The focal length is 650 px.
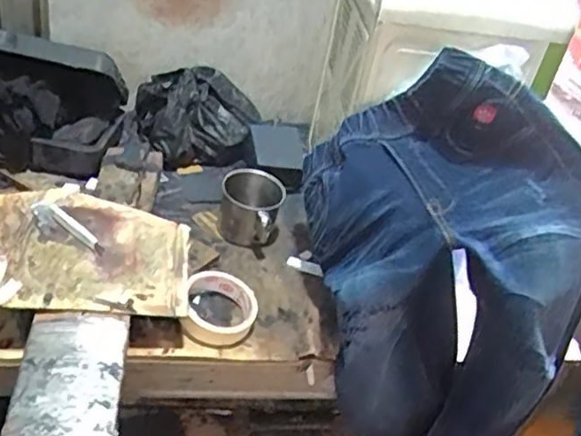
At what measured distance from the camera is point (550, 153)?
2.355 feet

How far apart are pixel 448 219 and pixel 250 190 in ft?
1.09

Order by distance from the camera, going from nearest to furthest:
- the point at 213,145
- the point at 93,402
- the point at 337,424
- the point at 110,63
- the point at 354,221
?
the point at 93,402 → the point at 354,221 → the point at 110,63 → the point at 213,145 → the point at 337,424

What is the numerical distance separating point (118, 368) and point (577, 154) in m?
0.53

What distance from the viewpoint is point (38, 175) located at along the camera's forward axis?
0.89 metres

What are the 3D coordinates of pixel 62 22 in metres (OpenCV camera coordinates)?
(-0.384, -0.329, 1.077)

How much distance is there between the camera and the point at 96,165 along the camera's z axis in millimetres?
903

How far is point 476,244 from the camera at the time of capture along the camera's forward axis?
2.075ft

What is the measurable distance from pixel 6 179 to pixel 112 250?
26.6 centimetres

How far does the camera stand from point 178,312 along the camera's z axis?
0.71 metres

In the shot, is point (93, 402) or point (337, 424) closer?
point (93, 402)

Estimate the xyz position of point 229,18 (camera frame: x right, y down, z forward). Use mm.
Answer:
(-103, -338, 1099)

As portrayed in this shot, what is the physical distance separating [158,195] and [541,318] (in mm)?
527

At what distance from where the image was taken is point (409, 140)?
29.52 inches

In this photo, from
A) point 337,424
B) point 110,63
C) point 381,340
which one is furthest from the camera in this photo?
point 337,424

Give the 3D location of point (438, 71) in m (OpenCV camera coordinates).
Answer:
(0.157, -0.155, 0.703)

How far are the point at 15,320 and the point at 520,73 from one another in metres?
0.62

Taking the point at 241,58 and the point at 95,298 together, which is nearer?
the point at 95,298

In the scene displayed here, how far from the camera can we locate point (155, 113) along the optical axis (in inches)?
38.59

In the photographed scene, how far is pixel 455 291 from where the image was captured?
2.269ft

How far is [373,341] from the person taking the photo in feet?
2.17

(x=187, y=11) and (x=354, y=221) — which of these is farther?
(x=187, y=11)

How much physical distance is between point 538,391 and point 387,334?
19.4 cm
